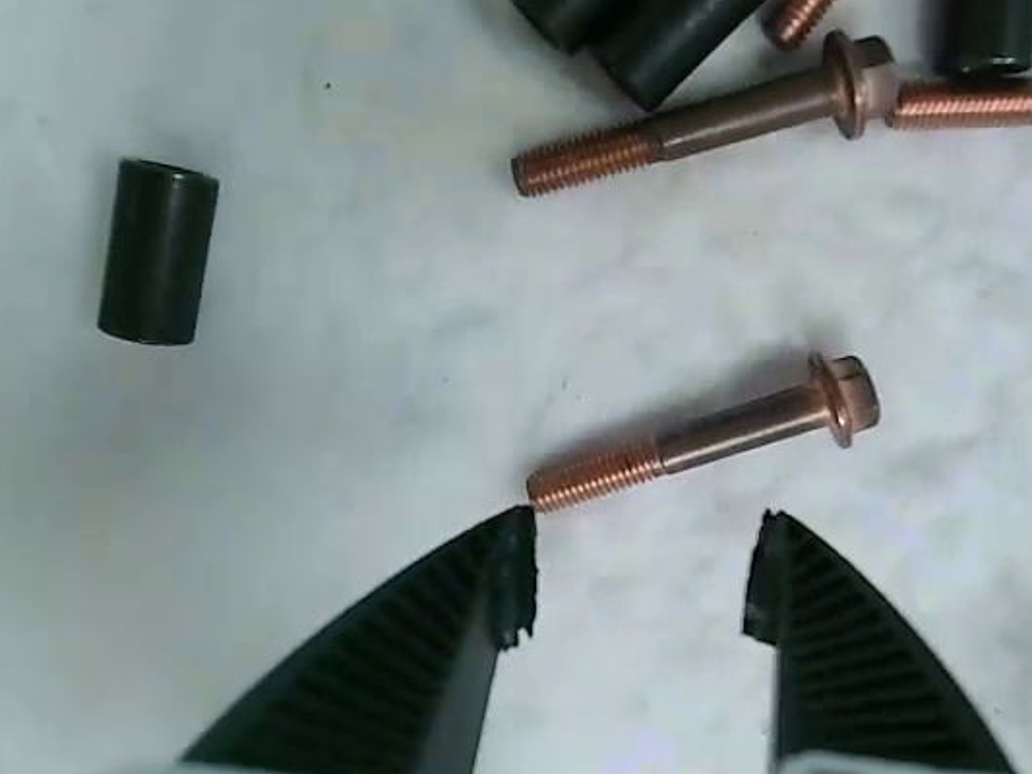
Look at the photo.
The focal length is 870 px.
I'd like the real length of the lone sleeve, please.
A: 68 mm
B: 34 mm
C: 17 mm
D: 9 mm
B

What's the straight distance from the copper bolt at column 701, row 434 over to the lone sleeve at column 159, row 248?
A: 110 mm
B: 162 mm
A

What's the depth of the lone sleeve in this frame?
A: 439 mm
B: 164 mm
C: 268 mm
B

